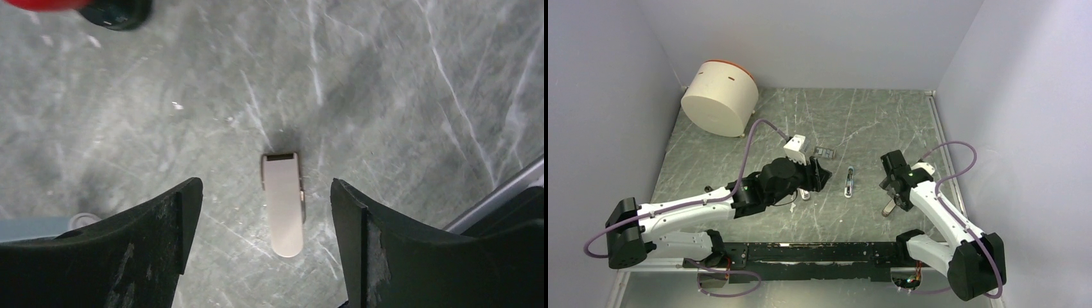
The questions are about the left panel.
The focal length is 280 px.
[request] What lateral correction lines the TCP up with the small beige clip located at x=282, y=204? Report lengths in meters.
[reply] right: 0.010 metres
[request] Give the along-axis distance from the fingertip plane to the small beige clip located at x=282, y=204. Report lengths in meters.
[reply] 0.008 metres
